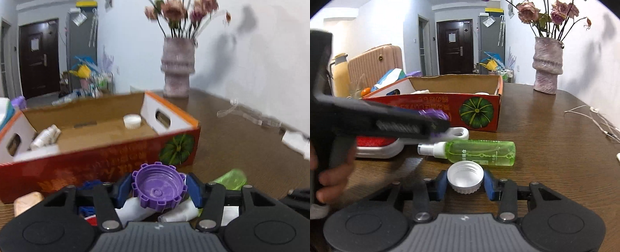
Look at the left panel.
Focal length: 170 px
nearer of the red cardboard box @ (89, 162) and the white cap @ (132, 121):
the red cardboard box
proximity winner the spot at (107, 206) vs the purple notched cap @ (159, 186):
the spot at (107, 206)
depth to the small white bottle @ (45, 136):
284 millimeters
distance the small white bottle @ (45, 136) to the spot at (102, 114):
155 millimeters
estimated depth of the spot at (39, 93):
3741 millimeters
